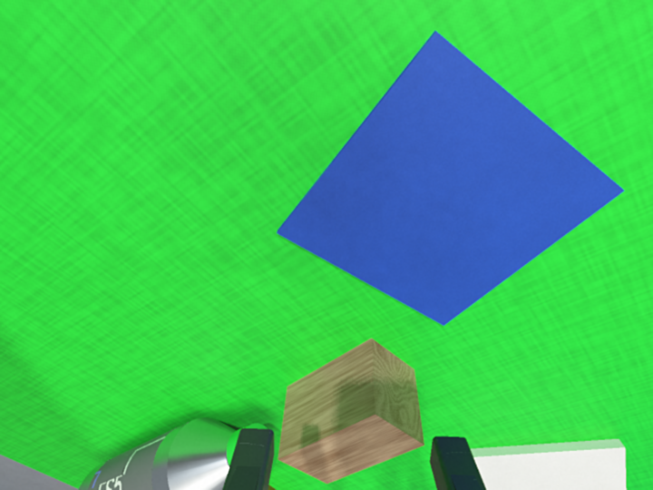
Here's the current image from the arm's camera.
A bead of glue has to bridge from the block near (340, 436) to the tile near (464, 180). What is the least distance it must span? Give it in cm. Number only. 3.4
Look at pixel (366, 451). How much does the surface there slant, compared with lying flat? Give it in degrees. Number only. 0
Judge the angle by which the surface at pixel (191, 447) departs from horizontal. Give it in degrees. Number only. 90
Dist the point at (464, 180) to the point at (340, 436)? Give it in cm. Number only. 14.2
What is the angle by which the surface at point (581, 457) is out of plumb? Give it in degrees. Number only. 67
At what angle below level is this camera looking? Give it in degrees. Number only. 51
